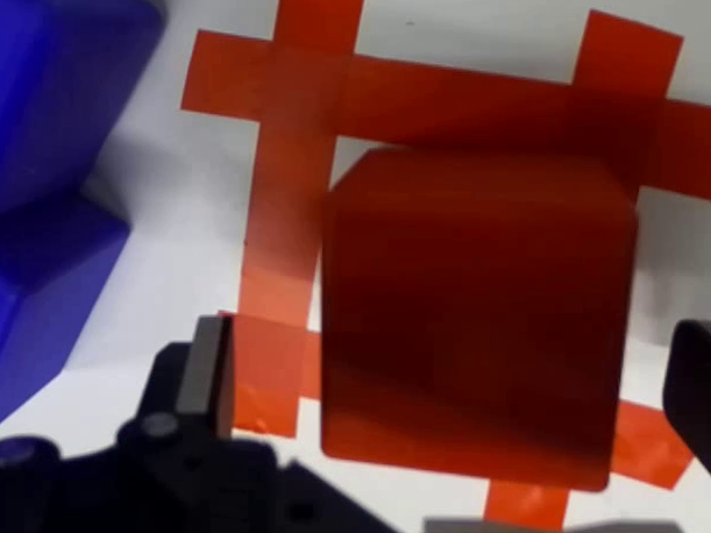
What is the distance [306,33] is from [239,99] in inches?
0.85

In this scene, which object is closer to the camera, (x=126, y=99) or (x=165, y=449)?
(x=165, y=449)

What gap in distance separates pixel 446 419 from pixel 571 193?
0.042 metres

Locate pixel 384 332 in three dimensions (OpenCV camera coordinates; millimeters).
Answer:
(5, 11, 131)

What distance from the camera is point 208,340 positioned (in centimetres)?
14.6

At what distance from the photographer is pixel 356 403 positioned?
13.7 cm

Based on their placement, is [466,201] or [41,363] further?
[41,363]

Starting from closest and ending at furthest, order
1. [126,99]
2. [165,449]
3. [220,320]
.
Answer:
[165,449], [220,320], [126,99]

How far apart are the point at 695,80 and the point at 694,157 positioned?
1.5 cm

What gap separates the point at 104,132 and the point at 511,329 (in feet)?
0.348

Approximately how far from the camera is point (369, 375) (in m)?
0.134

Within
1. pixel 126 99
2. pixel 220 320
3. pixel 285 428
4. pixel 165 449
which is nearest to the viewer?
pixel 165 449

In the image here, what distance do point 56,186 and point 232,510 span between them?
10.8 cm

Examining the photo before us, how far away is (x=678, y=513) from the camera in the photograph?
0.190 metres

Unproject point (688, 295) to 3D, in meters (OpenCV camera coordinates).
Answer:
(0.070, 0.006, 0.174)

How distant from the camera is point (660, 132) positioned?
16.6 cm

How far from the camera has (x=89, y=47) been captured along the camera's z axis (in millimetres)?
143

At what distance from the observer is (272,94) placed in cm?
17.7

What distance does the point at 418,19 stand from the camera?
6.58 inches

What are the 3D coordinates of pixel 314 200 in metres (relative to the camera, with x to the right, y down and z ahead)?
(-0.010, -0.015, 0.183)

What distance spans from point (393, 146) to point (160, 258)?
2.54 inches

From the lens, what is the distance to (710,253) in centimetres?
17.1
